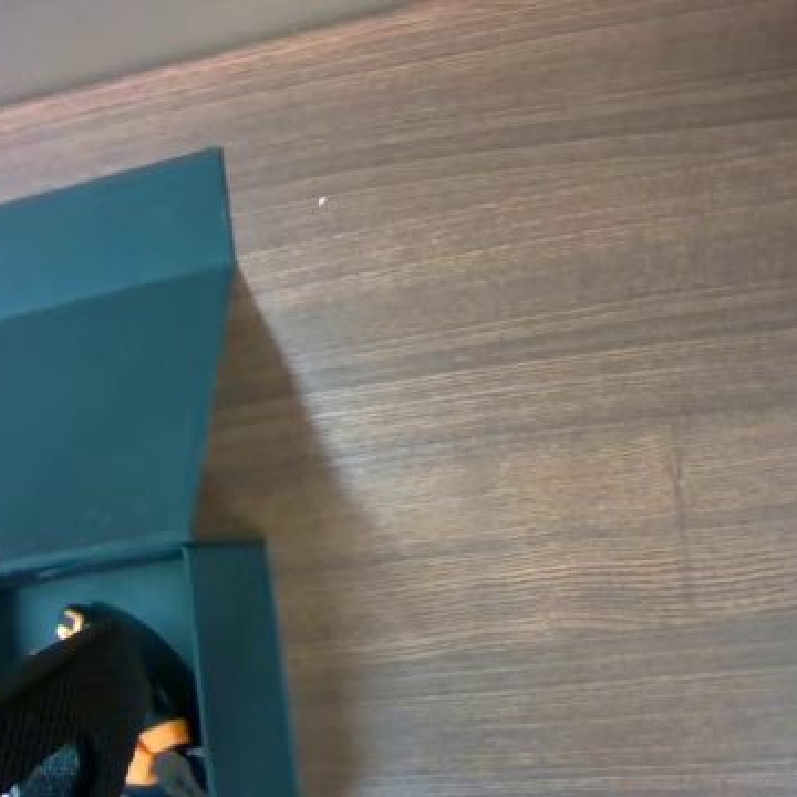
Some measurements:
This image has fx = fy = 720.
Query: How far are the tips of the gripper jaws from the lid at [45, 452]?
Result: Approximately 36 cm
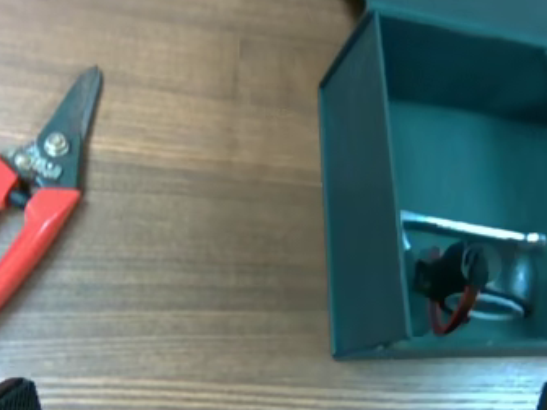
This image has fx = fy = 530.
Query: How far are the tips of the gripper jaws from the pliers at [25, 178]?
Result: Approximately 23 cm
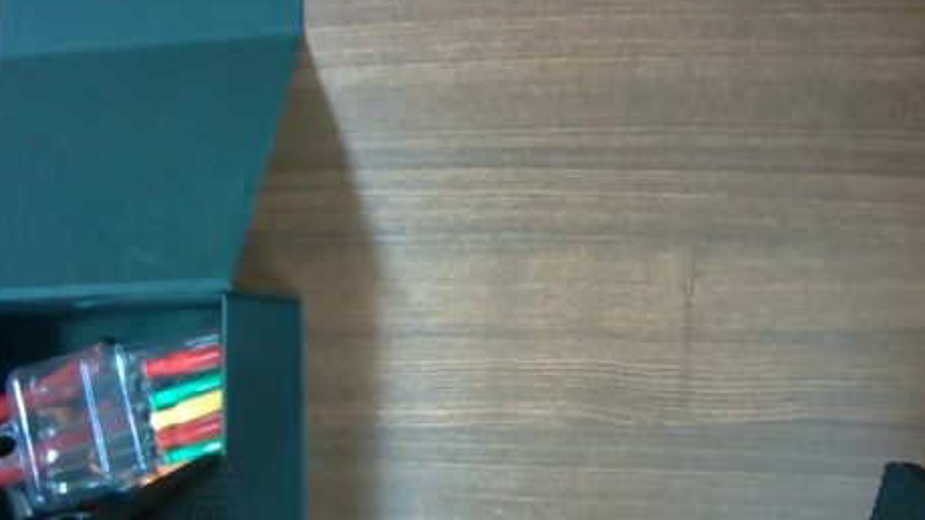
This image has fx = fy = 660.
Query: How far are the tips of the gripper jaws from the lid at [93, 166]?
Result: Approximately 37 cm
